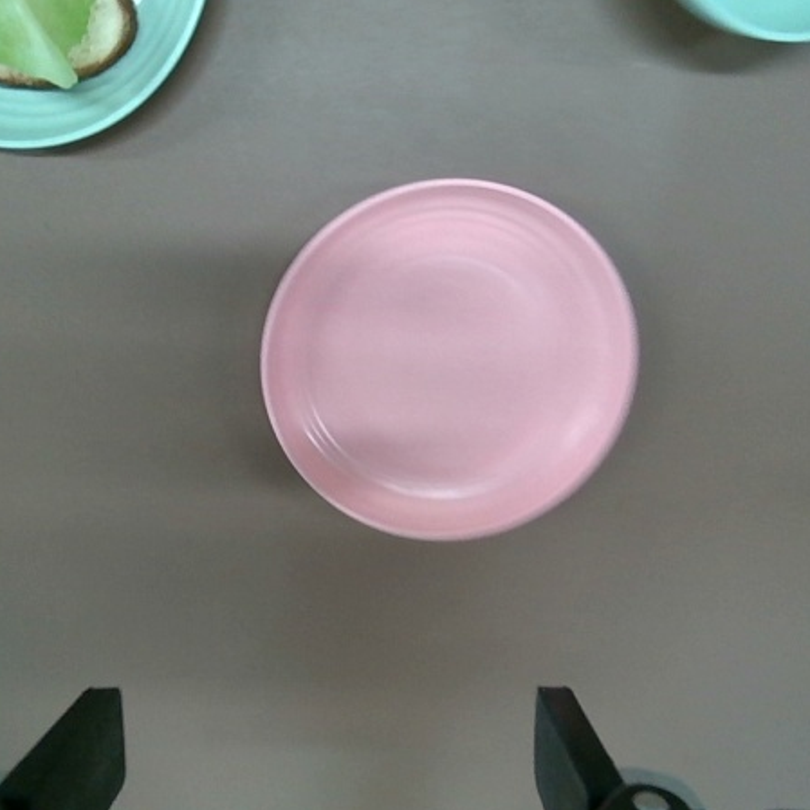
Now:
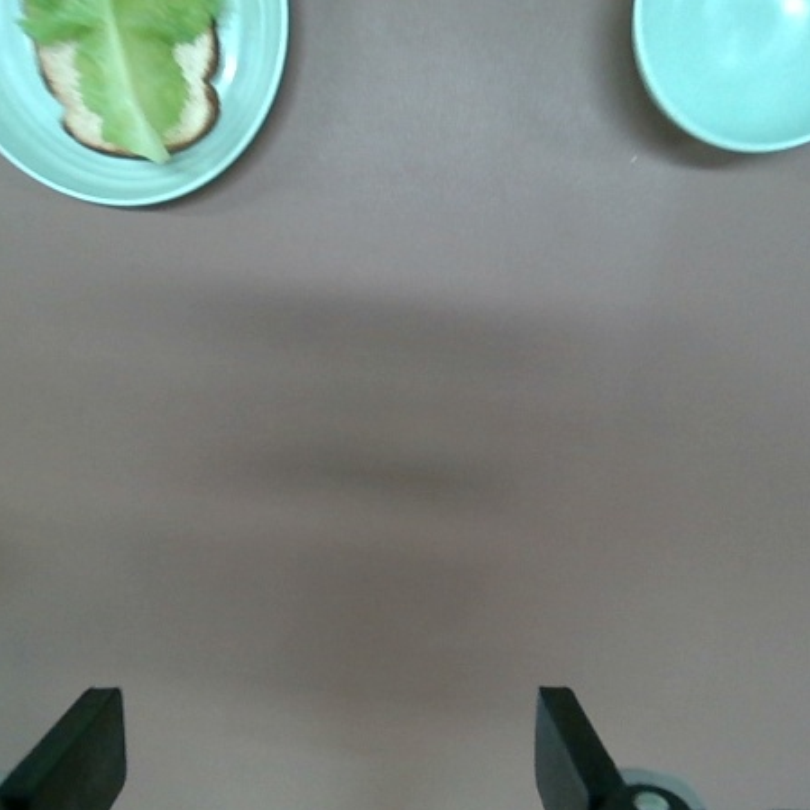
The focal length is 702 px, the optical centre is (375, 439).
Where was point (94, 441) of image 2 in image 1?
[21, 438]
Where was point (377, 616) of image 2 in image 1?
[367, 609]
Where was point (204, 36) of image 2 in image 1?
out of view
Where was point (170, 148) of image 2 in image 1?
[79, 72]
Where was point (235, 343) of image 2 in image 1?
[180, 312]
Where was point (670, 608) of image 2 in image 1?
[685, 575]
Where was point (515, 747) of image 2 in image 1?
[523, 734]
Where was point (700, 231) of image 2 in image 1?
[717, 149]
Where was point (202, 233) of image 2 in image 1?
[129, 180]
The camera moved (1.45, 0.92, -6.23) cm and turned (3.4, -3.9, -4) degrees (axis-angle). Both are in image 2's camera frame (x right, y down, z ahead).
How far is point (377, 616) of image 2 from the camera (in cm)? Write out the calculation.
Same point in image 1: (367, 609)
Lens distortion: small
With the camera's turn undone = (367, 609) rotated by (-3.4, 3.9, 4) degrees = (402, 655)
Shift in y = 655 - 616 = 39 px
Pixels from centre = 655 - 439 = 216 px
Depth = (focal length * move down - pixels from centre * move ahead) / shift = (702 * 0.92 - 216 * (-6.23)) / 39 = (645.84 - (-1345.68)) / 39 = 1991.52 / 39 = 51.1 cm
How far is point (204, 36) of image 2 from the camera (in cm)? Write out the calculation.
Same point in image 1: out of view, so can't triangulate
Depth by eye ~ 38.0 cm
